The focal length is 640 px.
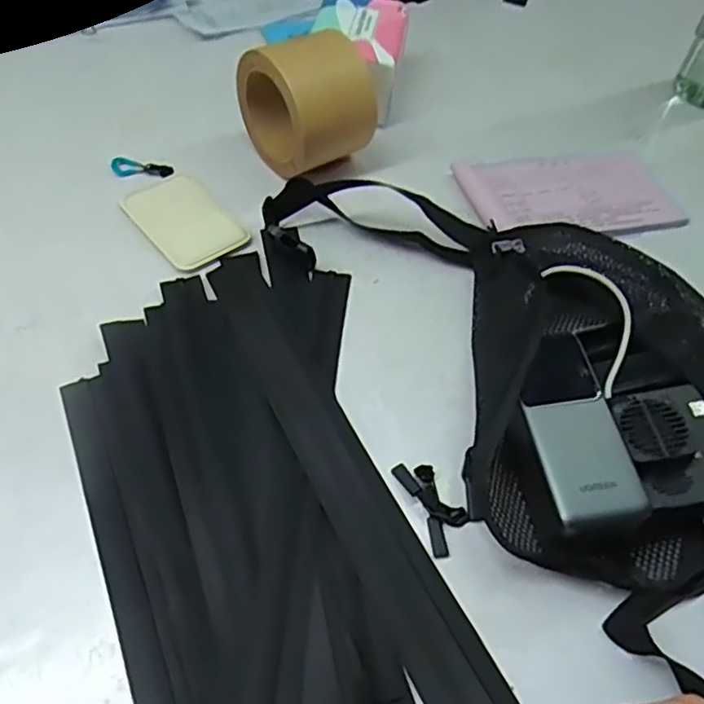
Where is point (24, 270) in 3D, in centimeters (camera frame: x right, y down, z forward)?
(-24.6, -6.1, 47.9)

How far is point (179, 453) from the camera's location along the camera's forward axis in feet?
1.275

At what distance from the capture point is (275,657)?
0.327 metres

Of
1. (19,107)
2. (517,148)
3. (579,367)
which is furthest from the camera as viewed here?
(517,148)

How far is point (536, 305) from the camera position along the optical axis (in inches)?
17.17

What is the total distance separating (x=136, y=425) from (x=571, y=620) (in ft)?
0.923

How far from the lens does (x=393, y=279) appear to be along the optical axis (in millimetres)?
505

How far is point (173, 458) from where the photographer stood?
38.6cm

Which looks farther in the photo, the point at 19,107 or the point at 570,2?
the point at 570,2

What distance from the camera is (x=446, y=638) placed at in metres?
0.348

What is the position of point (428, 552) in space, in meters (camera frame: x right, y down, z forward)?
(0.045, 0.119, 0.378)

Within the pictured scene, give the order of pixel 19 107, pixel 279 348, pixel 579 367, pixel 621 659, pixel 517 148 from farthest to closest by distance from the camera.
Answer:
pixel 517 148 > pixel 19 107 > pixel 279 348 > pixel 579 367 > pixel 621 659

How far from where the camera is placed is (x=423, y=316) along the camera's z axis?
485 mm

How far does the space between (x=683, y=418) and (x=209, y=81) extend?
53.7 centimetres

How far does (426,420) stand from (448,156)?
58.2cm

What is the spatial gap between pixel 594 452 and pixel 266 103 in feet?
1.240

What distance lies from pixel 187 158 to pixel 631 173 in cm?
40.5

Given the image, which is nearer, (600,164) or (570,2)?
(600,164)

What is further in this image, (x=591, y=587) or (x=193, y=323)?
(x=193, y=323)

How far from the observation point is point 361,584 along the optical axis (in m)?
0.360

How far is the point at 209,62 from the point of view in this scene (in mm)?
667

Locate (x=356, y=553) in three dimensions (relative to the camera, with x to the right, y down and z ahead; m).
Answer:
(0.003, 0.117, 0.368)

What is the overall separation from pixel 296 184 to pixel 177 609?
0.329 meters
